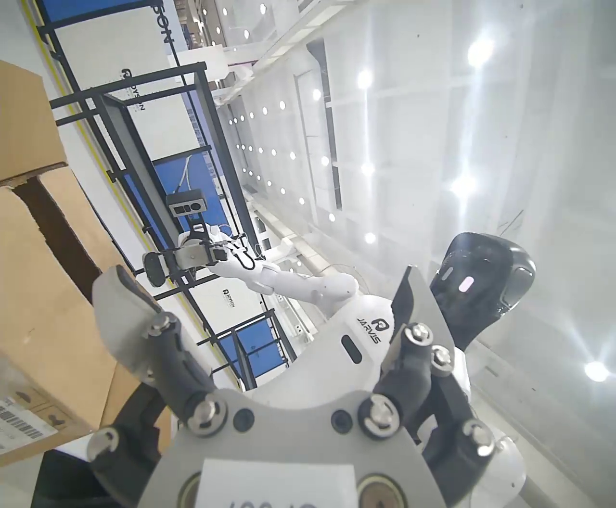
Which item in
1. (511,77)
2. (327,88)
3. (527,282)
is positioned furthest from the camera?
(327,88)

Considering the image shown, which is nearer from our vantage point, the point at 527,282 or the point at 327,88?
the point at 527,282

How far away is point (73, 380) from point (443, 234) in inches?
184.06

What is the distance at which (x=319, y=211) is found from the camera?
607.8 cm

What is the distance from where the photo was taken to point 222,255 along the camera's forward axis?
1.413 ft

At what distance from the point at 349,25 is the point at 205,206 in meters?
4.955

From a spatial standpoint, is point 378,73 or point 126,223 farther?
point 378,73

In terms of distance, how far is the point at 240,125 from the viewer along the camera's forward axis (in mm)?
6284

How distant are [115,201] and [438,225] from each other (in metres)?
4.733

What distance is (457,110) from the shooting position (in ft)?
9.865

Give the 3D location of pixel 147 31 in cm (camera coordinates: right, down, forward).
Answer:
(-147.8, -229.0, 210.5)

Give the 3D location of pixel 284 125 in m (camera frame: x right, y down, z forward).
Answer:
(-0.253, -3.257, 5.578)

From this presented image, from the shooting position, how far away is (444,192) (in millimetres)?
3622

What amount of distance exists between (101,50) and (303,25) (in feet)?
10.403

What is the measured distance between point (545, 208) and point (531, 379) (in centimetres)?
251.0

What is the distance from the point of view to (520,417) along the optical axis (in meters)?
3.412

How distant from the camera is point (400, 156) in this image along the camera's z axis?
3890 mm

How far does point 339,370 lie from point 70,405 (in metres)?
0.417

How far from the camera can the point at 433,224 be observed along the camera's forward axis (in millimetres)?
3968

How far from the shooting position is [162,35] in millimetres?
2194

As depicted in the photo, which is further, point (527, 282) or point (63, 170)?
point (527, 282)

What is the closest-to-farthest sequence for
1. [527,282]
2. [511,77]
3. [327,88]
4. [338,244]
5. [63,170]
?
[63,170]
[527,282]
[511,77]
[327,88]
[338,244]

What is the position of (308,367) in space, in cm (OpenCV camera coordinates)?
(3.1, 24.8, 51.6)
